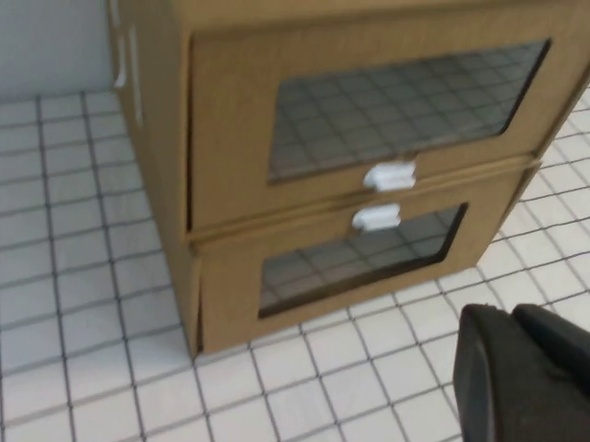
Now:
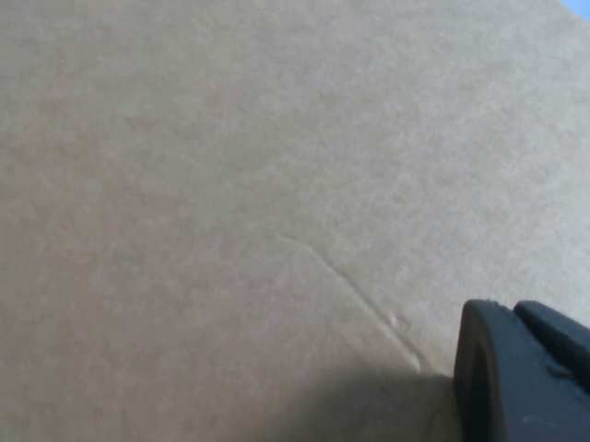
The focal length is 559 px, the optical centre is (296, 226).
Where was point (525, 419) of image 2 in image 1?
on the gripper
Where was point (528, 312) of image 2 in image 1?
on the gripper
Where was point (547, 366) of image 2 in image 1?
on the gripper
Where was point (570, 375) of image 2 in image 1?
on the gripper
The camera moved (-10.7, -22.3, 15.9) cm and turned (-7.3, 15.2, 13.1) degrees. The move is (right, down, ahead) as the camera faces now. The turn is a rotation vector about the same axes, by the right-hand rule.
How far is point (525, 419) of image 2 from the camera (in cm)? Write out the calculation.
Same point in image 1: it moves with the camera, so can't triangulate
Depth ~ 7.5 cm
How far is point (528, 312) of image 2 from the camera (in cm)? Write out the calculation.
Same point in image 1: it moves with the camera, so can't triangulate
Depth ~ 11.0 cm
